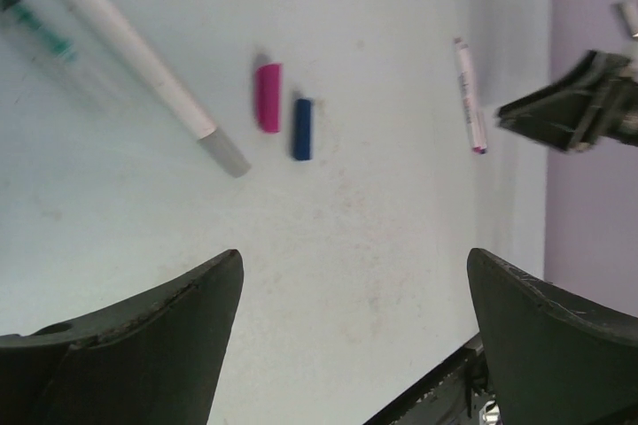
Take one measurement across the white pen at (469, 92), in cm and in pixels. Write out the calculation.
Physical size ≈ 13.8 cm
Opposite edges: (460, 38), (480, 153)
Apparent size = √((480 − 460)² + (153 − 38)²) = 117 px
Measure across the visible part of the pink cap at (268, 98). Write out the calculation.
Physical size ≈ 4.0 cm
Opposite edges: (268, 65), (268, 132)
Apparent size = 132 − 65 = 67 px
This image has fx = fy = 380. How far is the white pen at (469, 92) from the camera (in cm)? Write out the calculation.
Depth = focal length × physical size ÷ apparent size = 380 × 13.8 ÷ 117 = 44.8 cm
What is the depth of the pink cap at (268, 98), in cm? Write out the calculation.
Depth = focal length × physical size ÷ apparent size = 380 × 4.0 ÷ 67 = 22.7 cm
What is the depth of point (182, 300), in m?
0.097
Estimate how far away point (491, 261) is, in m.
0.124
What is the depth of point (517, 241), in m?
0.624
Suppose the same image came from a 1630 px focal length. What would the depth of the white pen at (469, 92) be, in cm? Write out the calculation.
Depth = focal length × physical size ÷ apparent size = 1630 × 13.8 ÷ 117 = 192.3 cm
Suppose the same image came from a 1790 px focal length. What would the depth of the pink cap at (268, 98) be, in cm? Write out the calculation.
Depth = focal length × physical size ÷ apparent size = 1790 × 4.0 ÷ 67 = 106.9 cm
